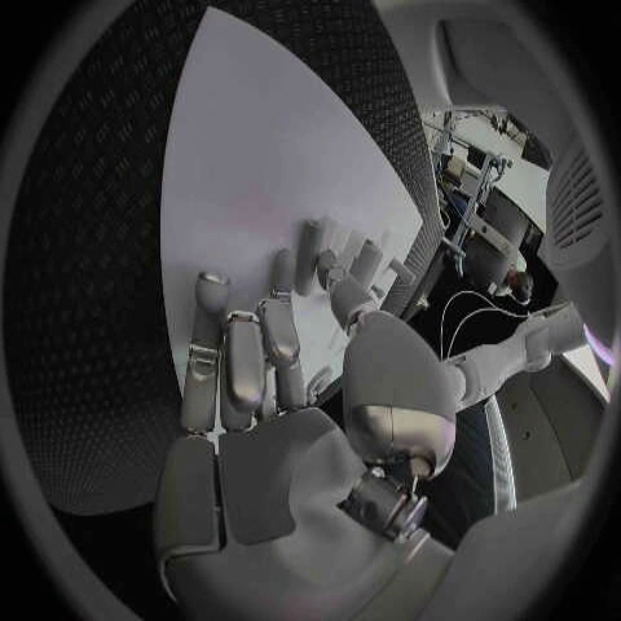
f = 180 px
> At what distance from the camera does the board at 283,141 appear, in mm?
I'd say 82 millimetres.
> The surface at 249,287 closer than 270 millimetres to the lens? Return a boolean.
True
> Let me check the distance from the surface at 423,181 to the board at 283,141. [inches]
The distance is about 10.6 inches.
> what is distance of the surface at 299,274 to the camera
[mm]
Close to 143 millimetres.
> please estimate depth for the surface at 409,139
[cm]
I'd estimate 14.7 centimetres.
